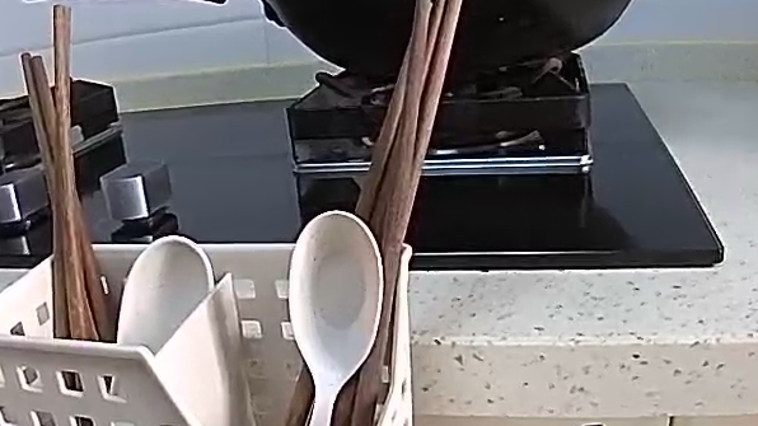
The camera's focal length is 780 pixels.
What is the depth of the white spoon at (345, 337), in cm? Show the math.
True size ≈ 2.9 cm
Edge pixels: (293, 336), (375, 339)
Size in the image = √((375 - 293)² + (339 - 336)²) = 82 px
Depth = focal length · true size / size in the image = 780 · 2.9 / 82 = 27.6 cm
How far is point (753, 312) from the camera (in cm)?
29.5
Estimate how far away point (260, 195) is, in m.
0.534
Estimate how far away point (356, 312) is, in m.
0.270
